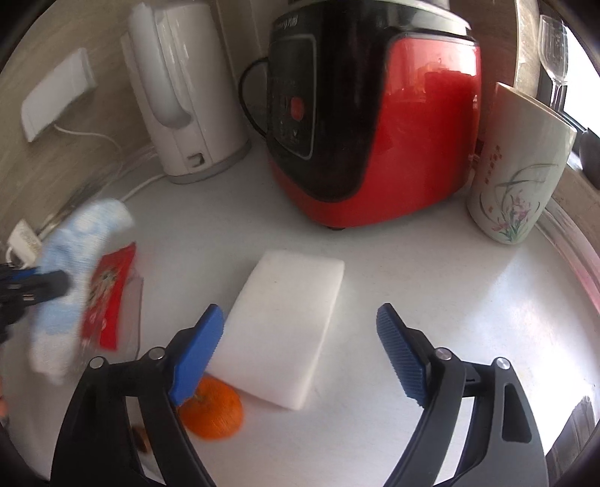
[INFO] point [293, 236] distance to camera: 20.4 cm
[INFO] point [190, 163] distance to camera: 26.6 cm
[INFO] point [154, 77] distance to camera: 13.9 cm
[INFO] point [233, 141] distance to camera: 28.7 cm
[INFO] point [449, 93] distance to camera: 11.4 cm
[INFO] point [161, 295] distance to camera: 18.0 cm
